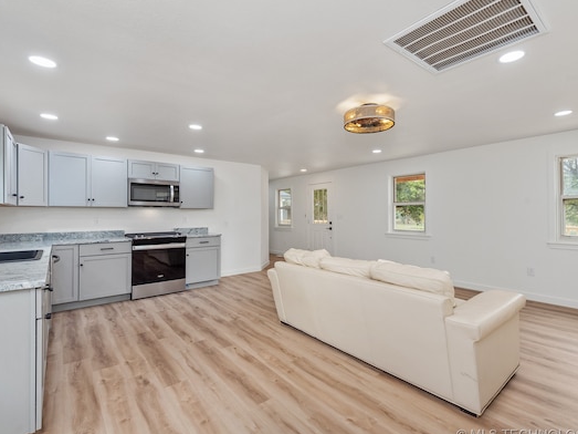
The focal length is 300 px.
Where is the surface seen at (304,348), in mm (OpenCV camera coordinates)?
(156, 1225, 2795)

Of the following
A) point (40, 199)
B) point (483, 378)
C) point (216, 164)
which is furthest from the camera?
point (216, 164)

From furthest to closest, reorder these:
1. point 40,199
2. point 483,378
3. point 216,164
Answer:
point 216,164, point 40,199, point 483,378

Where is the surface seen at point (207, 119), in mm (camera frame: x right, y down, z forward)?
(-909, -1107, 3381)

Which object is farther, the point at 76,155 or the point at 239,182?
the point at 239,182

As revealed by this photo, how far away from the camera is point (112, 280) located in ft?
14.1

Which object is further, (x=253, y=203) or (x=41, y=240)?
(x=253, y=203)

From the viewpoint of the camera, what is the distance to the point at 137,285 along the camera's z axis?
448cm

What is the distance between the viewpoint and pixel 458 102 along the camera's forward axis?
2767 mm

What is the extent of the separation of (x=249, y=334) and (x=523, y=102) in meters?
3.59

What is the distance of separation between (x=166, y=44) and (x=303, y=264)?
210cm

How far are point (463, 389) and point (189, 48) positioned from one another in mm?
2781

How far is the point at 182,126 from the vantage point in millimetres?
3686

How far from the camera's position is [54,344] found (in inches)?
119

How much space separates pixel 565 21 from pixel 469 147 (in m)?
3.43

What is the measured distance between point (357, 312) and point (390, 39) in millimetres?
1962

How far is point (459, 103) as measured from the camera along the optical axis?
2795 mm

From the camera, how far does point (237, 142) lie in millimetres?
4407

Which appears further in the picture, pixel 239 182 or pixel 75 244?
pixel 239 182

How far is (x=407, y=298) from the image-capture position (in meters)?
1.99

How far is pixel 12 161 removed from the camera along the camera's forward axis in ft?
11.4

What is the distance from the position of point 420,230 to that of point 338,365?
3.89 meters

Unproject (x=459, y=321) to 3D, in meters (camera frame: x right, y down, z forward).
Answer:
(1.03, 0.63, 1.74)
